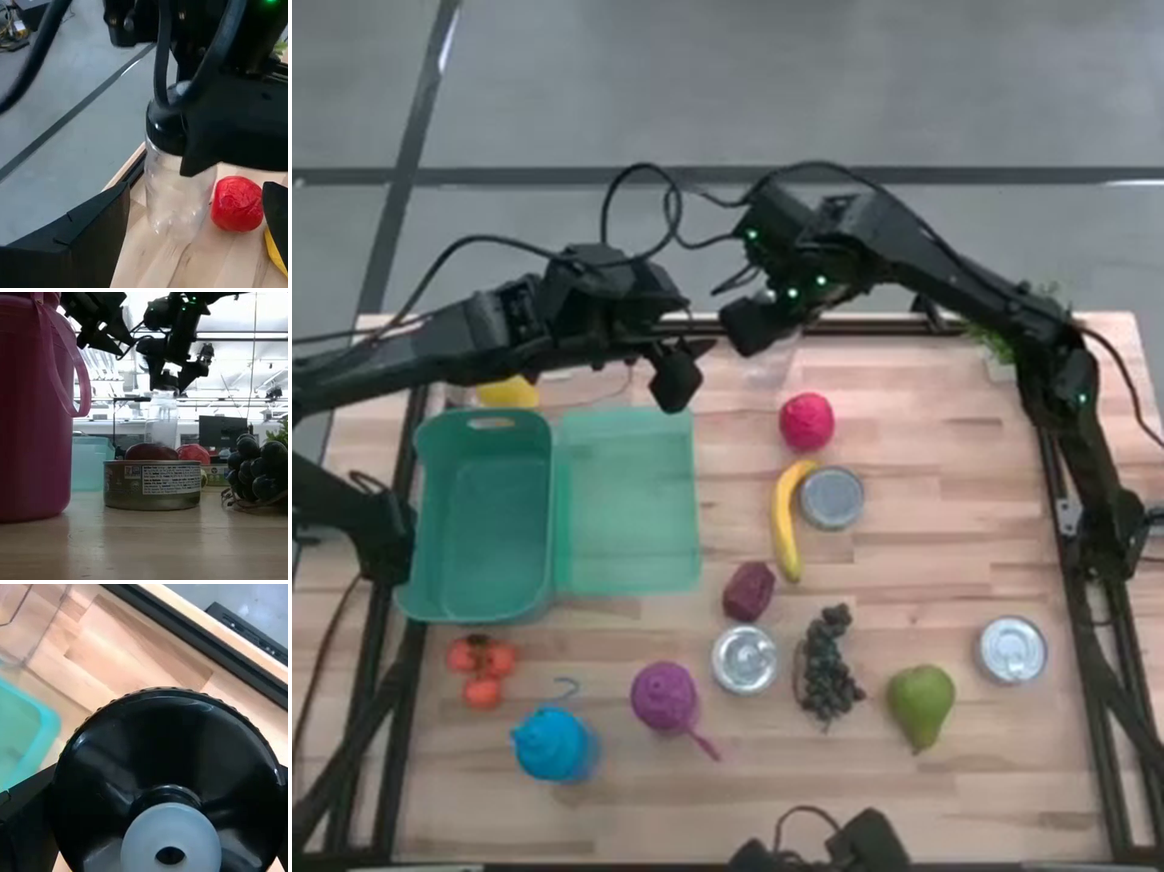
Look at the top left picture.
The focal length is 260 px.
Range to the surface at (3, 36)? (in feet) about 9 ft
Okay, the surface at (235, 251) versus the surface at (177, 196): which one's closer to the camera? the surface at (177, 196)
Compute the depth of the surface at (55, 205) in camera coordinates. (in feet) about 5 ft
Estimate depth: the surface at (38, 170). (in feet) about 5 ft
Estimate the camera's range to the surface at (58, 74). (in feet) about 7 ft
Find the depth of the surface at (1, 174). (in feet) about 5 ft
